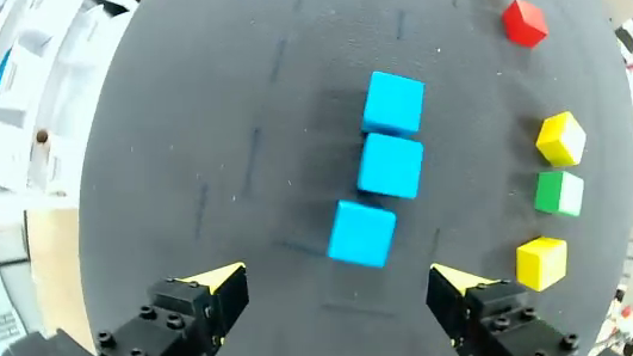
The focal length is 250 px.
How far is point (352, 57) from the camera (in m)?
0.163
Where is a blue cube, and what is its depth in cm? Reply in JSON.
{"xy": [364, 229], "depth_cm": 12.7}
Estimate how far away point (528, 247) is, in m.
0.142
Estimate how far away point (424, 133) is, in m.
0.158
